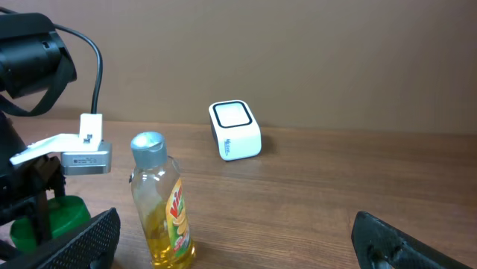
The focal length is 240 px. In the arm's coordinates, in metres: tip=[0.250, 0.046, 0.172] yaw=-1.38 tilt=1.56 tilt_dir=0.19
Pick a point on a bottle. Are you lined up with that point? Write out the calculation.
Bottle: pixel (156, 183)
Where the gripper would land if lowered straight down: below the image
Offset right in the image ≈ -0.077 m
Offset up in the image ≈ 0.114 m
Image right, in the arm's axes = (cos(yaw), sin(yaw)) = (cos(-1.38), sin(-1.38)) = (0.190, -0.982)
Image up, in the arm's axes = (-sin(yaw), cos(yaw)) = (0.982, 0.190)
Move = offset right × image right + offset up × image up = -0.077 × (0.190, -0.982) + 0.114 × (0.982, 0.190) = (0.097, 0.097) m
Target = tip + move = (0.250, 0.046) + (0.097, 0.097) = (0.347, 0.143) m
Distance to move = √(0.097² + 0.097²) = 0.137 m
Lined up (within 0.02 m)? 0.137 ≥ 0.02, so no
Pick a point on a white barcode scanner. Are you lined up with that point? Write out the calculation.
White barcode scanner: pixel (235, 129)
Where the gripper would land if lowered straight down: below the image
Offset right in the image ≈ -0.006 m
Offset up in the image ≈ 0.369 m
Image right, in the arm's axes = (cos(yaw), sin(yaw)) = (cos(-1.38), sin(-1.38)) = (0.190, -0.982)
Image up, in the arm's axes = (-sin(yaw), cos(yaw)) = (0.982, 0.190)
Move = offset right × image right + offset up × image up = -0.006 × (0.190, -0.982) + 0.369 × (0.982, 0.190) = (0.361, 0.076) m
Target = tip + move = (0.250, 0.046) + (0.361, 0.076) = (0.611, 0.122) m
Distance to move = √(0.361² + 0.076²) = 0.369 m
Lined up (within 0.02 m)? 0.369 ≥ 0.02, so no
